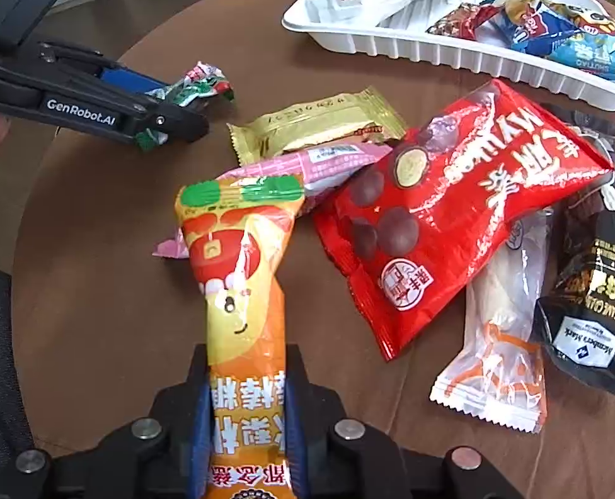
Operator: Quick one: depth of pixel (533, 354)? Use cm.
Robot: Approx. 11.8 cm.
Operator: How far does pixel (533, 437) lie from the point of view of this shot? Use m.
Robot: Approx. 0.114 m.
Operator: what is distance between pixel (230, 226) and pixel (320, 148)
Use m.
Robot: Approx. 0.068 m.
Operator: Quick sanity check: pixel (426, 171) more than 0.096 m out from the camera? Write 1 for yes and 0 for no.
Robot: 1
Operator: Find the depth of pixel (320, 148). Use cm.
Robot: Approx. 15.5 cm.
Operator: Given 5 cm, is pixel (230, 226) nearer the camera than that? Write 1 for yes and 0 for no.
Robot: 0
